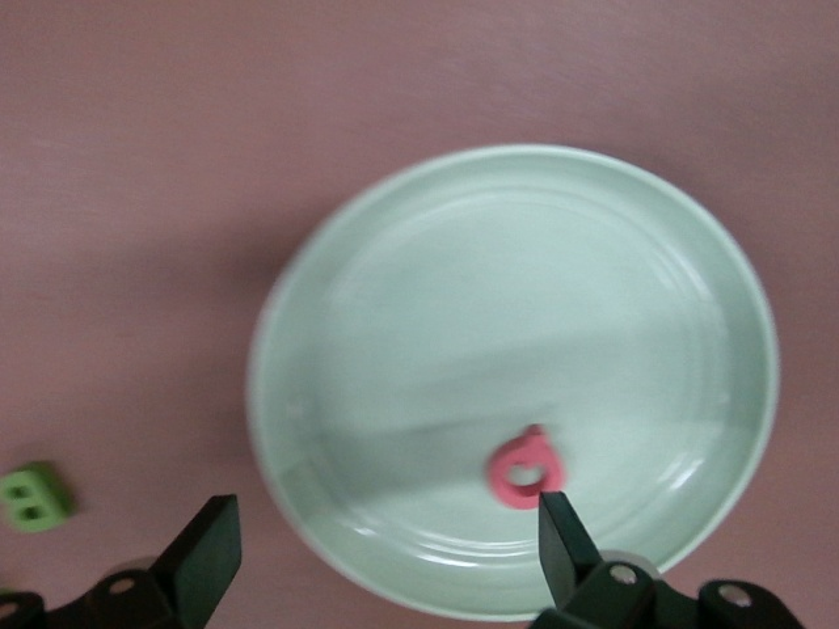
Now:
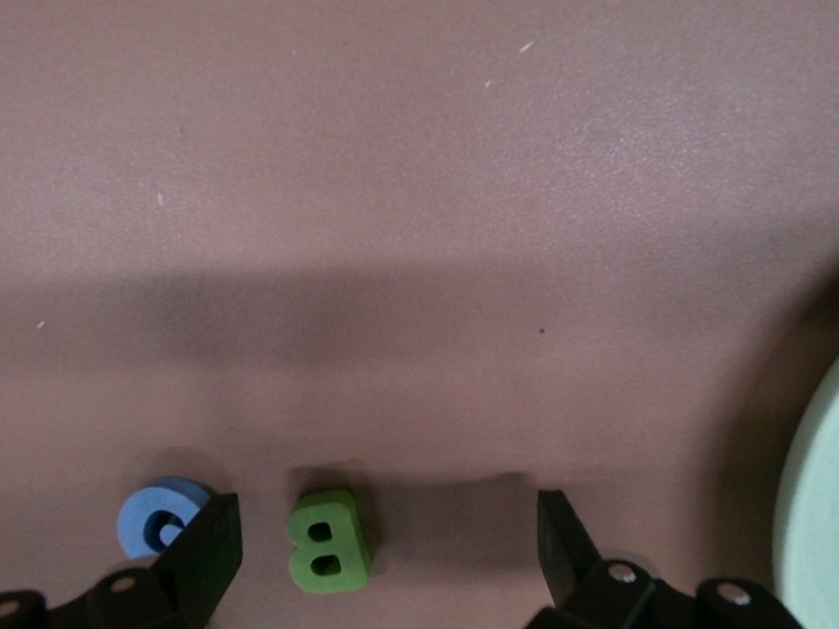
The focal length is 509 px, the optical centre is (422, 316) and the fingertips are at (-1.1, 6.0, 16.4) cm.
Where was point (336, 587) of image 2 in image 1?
[43, 527]
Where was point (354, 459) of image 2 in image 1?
[43, 438]
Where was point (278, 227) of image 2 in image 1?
out of view
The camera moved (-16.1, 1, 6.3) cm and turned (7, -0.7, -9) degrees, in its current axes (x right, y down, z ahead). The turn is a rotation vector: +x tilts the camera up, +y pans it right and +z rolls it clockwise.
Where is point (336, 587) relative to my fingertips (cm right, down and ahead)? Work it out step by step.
In image 1: (43, 527)
Lens distortion: small
Corrected for the turn = (43, 527) rotated by (-7, 0.7, 9) degrees = (-2, 535)
Parallax in x = -2 - 336 = -338 px
Pixels from centre = -2 - 422 = -424 px
Depth = (focal length * move right - pixels from centre * move ahead) / parallax = (509 * (-16.1) - (-424) * 6.3) / (-338) = (-8194.9 - (-2671.2)) / (-338) = -5523.7 / (-338) = 16.3 cm
Right of the camera = (x - centre x) * depth / focal length = (336 - 422) * 16.3 / 509 = -2.8 cm
Down from the camera = (y - centre y) * depth / focal length = (587 - 316) * 16.3 / 509 = 8.7 cm
Offset = (right, down, depth) - fingertips = (-2.8, 8.7, 16.3) - (-1.1, 6.0, 16.4) = (-1.7, 2.7, -0.1) cm
Is that point where the fingertips would close? no
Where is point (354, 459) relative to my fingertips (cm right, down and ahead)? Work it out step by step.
In image 1: (43, 438)
Lens distortion: small
Corrected for the turn = (43, 438) rotated by (-7, 0.7, 9) degrees = (22, 442)
Parallax in x = 22 - 354 = -332 px
Pixels from centre = 22 - 422 = -400 px
Depth = (focal length * move right - pixels from centre * move ahead) / parallax = (509 * (-16.1) - (-400) * 6.3) / (-332) = (-8194.9 - (-2520)) / (-332) = -5674.9 / (-332) = 17.1 cm
Right of the camera = (x - centre x) * depth / focal length = (354 - 422) * 17.1 / 509 = -2.3 cm
Down from the camera = (y - centre y) * depth / focal length = (459 - 316) * 17.1 / 509 = 4.8 cm
Offset = (right, down, depth) - fingertips = (-2.3, 4.8, 17.1) - (-1.1, 6.0, 16.4) = (-1.2, -1.2, 0.7) cm
Is that point where the fingertips would close? maybe
